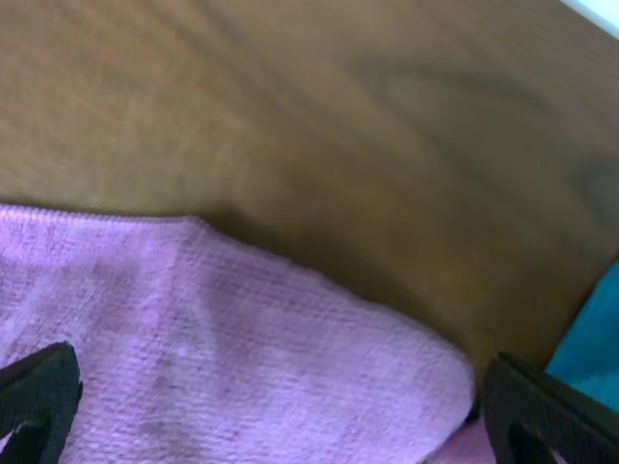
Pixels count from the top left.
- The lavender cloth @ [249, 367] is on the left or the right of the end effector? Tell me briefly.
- Left, judging by the image.
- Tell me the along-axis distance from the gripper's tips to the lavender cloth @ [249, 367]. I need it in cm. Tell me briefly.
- 7.7 cm ahead.
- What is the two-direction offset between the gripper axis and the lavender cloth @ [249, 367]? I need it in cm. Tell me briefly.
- You'd move 1.4 cm to the left and 6.6 cm down.
